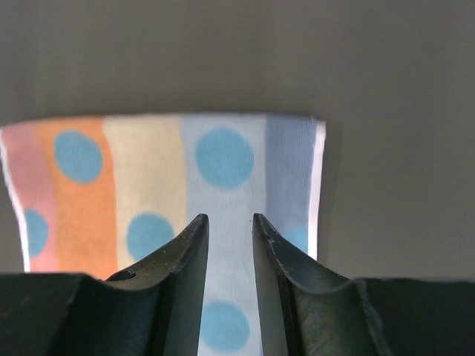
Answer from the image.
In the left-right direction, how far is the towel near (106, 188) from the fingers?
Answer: left by 0.105 m
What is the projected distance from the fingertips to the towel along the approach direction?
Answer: 0.069 m
